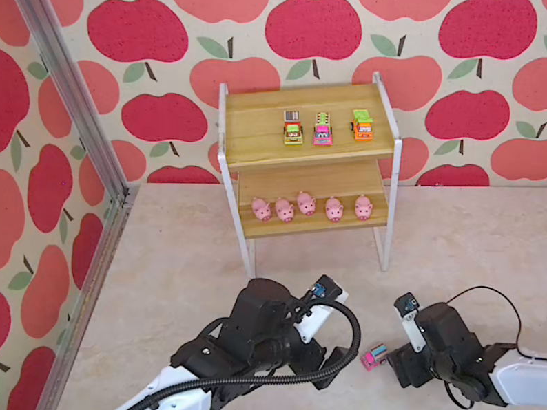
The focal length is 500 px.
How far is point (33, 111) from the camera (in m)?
0.93
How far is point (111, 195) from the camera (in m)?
1.25
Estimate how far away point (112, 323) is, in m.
1.01
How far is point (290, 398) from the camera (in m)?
0.91
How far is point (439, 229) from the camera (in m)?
1.16
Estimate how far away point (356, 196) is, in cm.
97.2
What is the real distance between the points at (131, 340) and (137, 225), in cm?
30.6
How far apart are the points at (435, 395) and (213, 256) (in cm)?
54.5
